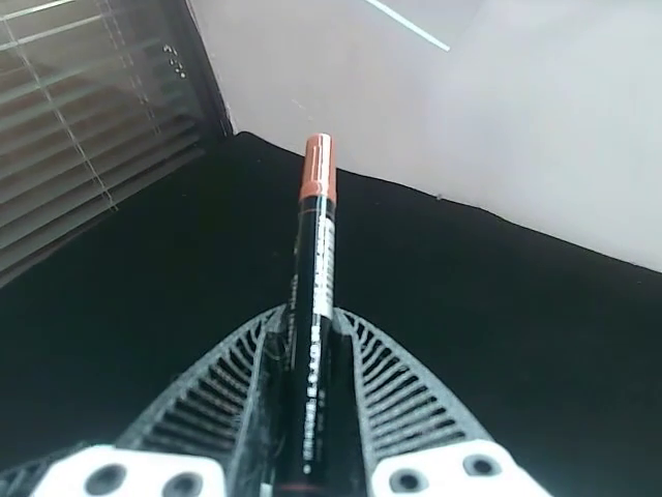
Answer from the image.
The camera sees the point at (280, 271) at a depth of 17.8 inches.
Subtracting the depth of the point at (449, 368) from that of the point at (137, 275) gives 5.3 inches.
Comparing how far the point at (619, 83) and the point at (636, 324) are from the camera, the farther is the point at (636, 324).
The point at (568, 451) has a depth from the camera of 11.5 inches.
The point at (468, 124) appears at a camera distance of 15.5 inches.
Straight-line distance, the point at (619, 83) to the point at (280, 271): 12.2 inches.
A straight line from the point at (568, 451) to the point at (137, 275) would be 16.2 inches long.
